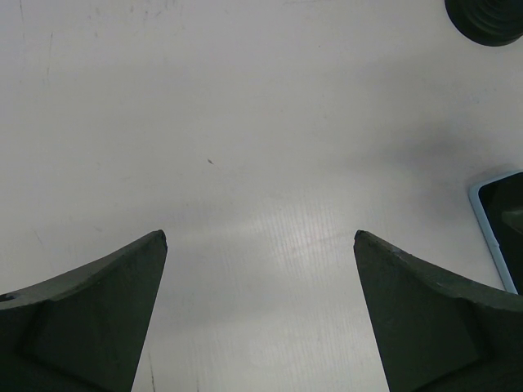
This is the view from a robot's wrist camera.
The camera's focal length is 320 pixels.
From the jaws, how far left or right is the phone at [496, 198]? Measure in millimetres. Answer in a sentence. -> The TCP must translate sideways to align with the phone at [496, 198], by 258 mm right.
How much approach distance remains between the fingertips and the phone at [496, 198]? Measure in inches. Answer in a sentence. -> The axial distance from the jaws to the phone at [496, 198] is 5.6 in.
